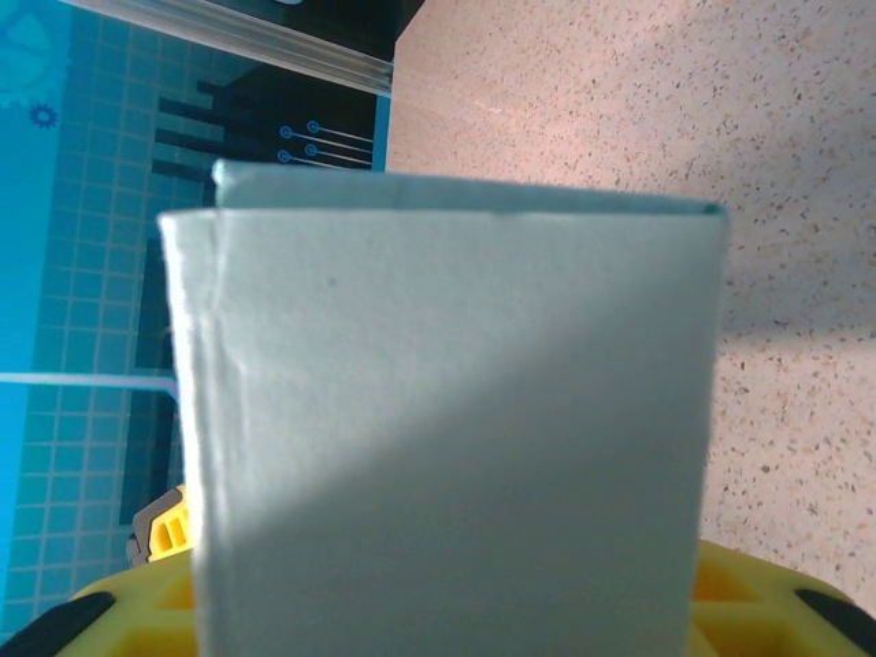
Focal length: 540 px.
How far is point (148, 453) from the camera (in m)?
0.70
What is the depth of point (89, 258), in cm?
68.0
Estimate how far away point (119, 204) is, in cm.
69.7
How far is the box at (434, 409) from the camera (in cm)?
5.3
